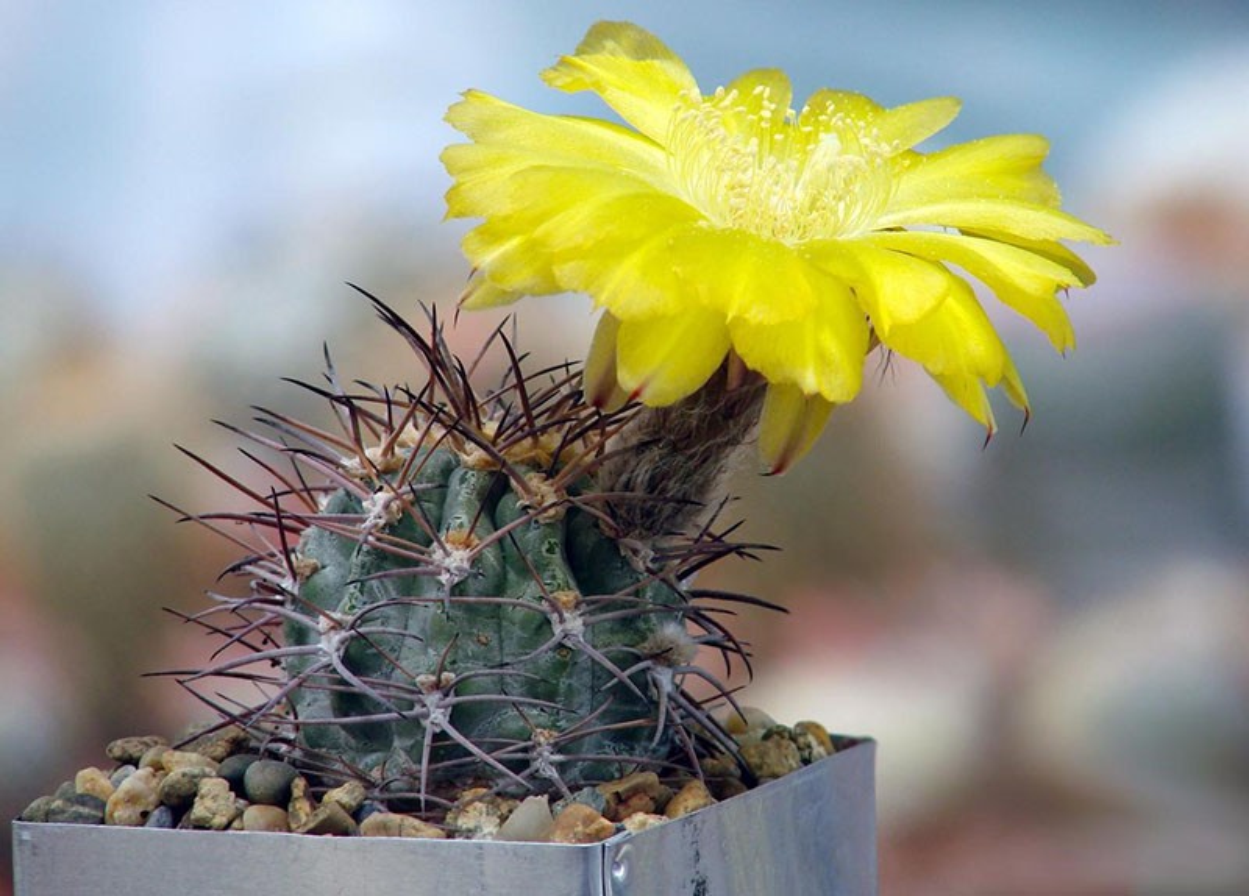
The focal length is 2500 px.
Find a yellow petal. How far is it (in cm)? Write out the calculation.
Pixel: (995, 220)
Edges: (882, 214), (1110, 239)
Span in the image = √((1110 - 882)² + (239 - 214)²) = 229 px
True span ≈ 2.1 cm
Distance = focal length · true span / span in the image = 2500 · 2.1 / 229 = 22.9 cm
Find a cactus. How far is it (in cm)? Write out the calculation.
Pixel: (466, 595)
Edges: (199, 520), (737, 661)
Span in the image = √((737 - 199)² + (661 - 520)²) = 556 px
True span ≈ 5.2 cm
Distance = focal length · true span / span in the image = 2500 · 5.2 / 556 = 23.4 cm
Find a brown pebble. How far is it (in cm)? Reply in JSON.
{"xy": [398, 826], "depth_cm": 22.1}
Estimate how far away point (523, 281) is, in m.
0.216
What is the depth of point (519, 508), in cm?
23.4
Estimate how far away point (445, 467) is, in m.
0.239
